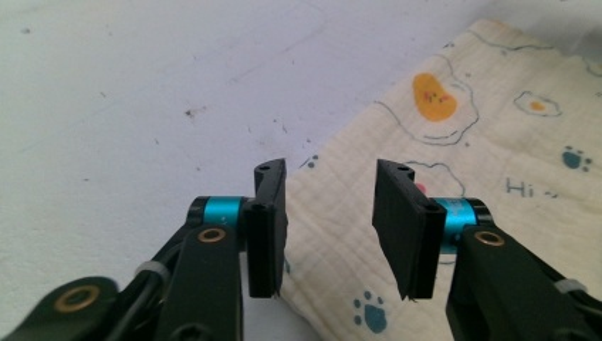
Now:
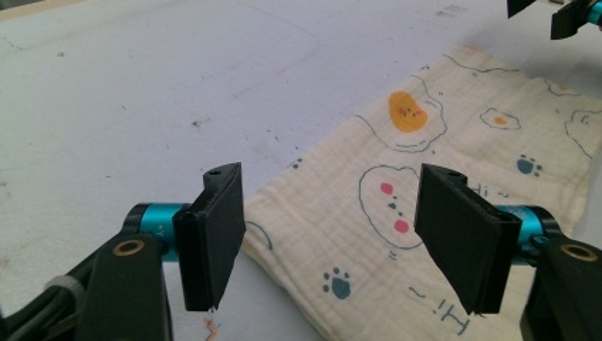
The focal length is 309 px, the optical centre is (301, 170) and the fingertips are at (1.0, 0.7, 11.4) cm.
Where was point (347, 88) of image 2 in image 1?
[362, 70]
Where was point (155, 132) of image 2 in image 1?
[141, 124]
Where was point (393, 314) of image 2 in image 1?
out of view
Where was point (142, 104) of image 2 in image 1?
[125, 90]
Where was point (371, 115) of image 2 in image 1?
[394, 102]
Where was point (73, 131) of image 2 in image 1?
[42, 124]
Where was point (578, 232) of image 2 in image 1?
out of view
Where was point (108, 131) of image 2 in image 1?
[85, 123]
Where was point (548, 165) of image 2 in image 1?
[598, 158]
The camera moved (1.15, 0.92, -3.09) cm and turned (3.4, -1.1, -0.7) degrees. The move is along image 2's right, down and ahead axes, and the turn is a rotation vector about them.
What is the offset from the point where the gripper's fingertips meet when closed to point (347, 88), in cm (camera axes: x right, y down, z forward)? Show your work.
In image 1: (362, 70)
Lens distortion: small
With the camera's turn undone = (362, 70) rotated by (-3.4, 1.1, 0.7) degrees = (368, 90)
Shift in x = 368 - 347 = 21 px
Pixels from centre = 368 - 301 = 67 px
Depth = (focal length * move right - pixels from centre * move ahead) / shift = (309 * 1.15 - 67 * (-3.09)) / 21 = (355.35 - (-207.03)) / 21 = 562.38 / 21 = 26.8 cm
Right of the camera = (x - centre x) * depth / focal length = (347 - 301) * 26.8 / 309 = 4.0 cm
Down from the camera = (y - centre y) * depth / focal length = (88 - 170) * 26.8 / 309 = -7.1 cm
From the fingertips = (right, down, depth) - fingertips = (4.0, -7.1, 26.8) - (1.0, 0.7, 11.4) = (3.0, -7.8, 15.4) cm
Between the fingers? no
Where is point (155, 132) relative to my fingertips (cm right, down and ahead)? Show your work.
In image 1: (141, 124)
Lens distortion: small
With the camera's turn undone = (141, 124) rotated by (-3.4, 1.1, 0.7) degrees = (150, 141)
Shift in y = 141 - 132 = 9 px, too small to triangulate
Depth by eye ~ 21.1 cm
Right of the camera = (x - centre x) * depth / focal length = (155 - 301) * 21.1 / 309 = -10.0 cm
Down from the camera = (y - centre y) * depth / focal length = (132 - 170) * 21.1 / 309 = -2.6 cm
From the fingertips = (right, down, depth) - fingertips = (-10.0, -2.6, 21.1) - (1.0, 0.7, 11.4) = (-11.0, -3.3, 9.7) cm
Between the fingers? no
